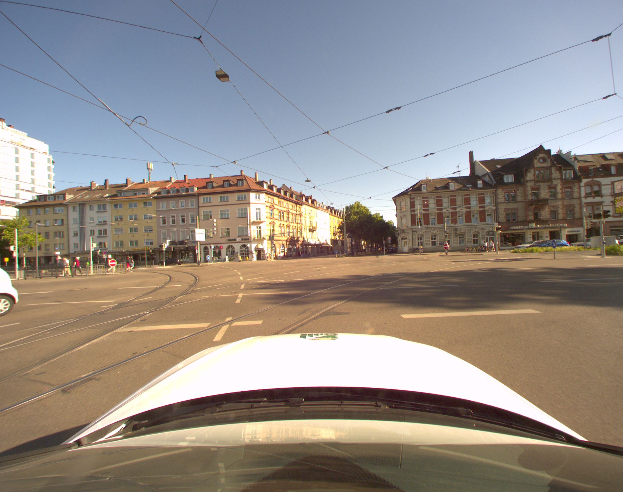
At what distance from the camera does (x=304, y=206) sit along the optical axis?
67053mm

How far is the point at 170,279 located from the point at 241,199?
3955cm

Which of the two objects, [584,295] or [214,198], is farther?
[214,198]

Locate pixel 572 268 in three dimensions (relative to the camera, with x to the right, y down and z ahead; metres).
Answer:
(12.40, 1.14, 11.25)

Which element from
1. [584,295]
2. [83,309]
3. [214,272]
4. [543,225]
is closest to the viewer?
[584,295]

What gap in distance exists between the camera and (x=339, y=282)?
32.0 ft

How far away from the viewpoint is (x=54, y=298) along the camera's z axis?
901 centimetres

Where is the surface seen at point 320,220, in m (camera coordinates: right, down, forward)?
(1.72, -8.14, 78.55)

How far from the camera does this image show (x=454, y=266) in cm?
1397

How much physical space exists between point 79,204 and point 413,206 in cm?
7129

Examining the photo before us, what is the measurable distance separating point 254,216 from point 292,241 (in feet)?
47.5

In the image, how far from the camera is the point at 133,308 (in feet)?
22.5

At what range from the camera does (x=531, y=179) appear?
136 feet

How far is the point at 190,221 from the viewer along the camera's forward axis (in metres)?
49.4

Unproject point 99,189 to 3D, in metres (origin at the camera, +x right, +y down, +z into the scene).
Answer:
(-52.39, -13.11, 56.34)

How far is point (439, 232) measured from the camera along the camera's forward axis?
43618 millimetres

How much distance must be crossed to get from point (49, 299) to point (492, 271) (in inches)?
737

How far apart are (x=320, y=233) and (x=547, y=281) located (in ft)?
227

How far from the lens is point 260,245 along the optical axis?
156 ft

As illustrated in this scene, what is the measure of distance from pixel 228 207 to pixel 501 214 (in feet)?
172

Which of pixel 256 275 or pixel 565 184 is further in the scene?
pixel 565 184

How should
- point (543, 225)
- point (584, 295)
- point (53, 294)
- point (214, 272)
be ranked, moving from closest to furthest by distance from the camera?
point (584, 295), point (53, 294), point (214, 272), point (543, 225)
